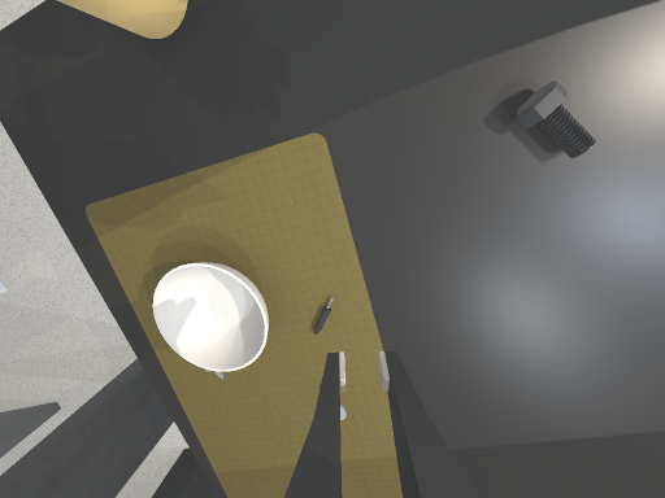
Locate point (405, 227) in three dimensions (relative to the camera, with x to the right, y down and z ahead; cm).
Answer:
(7.2, -2.1, 31.2)

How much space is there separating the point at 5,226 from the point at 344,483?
199.0 centimetres

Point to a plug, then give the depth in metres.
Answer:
(322, 317), 0.350 metres

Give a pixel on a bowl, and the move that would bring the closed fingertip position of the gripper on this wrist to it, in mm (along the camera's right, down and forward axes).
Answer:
(212, 315), offset (-156, 31, 237)

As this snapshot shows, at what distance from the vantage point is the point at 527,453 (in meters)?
0.371

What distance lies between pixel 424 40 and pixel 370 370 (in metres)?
0.332

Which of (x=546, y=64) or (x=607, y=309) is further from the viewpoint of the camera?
(x=607, y=309)

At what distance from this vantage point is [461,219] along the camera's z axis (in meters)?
0.300

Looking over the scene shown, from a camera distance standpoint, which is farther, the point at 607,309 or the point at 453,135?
the point at 607,309

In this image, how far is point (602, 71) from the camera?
0.810 ft

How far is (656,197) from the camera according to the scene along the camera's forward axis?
0.267 meters

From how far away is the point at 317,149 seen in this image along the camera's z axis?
0.993ft

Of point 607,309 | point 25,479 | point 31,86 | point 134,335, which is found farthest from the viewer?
point 25,479

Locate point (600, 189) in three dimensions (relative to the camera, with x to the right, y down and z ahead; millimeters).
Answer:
(229, -50, 273)

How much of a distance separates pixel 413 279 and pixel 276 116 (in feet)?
0.686

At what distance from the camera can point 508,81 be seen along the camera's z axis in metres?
0.259

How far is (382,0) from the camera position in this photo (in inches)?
10.11

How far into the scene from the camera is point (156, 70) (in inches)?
12.02

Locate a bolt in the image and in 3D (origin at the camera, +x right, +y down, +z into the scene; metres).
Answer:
(555, 119), at (0.169, -0.098, 0.243)

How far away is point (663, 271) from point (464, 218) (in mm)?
178
